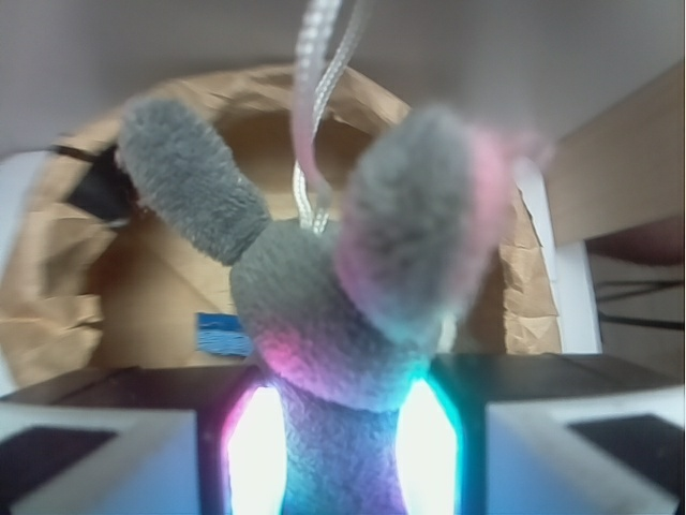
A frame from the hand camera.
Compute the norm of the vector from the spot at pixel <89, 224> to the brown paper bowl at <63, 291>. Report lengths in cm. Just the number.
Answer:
3.0
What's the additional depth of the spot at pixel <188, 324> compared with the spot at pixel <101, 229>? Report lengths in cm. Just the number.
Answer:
7.2
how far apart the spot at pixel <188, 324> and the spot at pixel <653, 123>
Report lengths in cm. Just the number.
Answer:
29.4
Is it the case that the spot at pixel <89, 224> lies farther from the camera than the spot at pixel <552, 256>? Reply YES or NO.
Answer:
NO
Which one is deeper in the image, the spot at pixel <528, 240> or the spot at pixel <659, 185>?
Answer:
spot at pixel <659, 185>
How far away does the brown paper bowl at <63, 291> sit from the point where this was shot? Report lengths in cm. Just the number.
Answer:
13.8
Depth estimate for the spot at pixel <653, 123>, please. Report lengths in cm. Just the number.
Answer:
17.9
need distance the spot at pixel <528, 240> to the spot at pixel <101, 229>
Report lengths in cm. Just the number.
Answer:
17.8
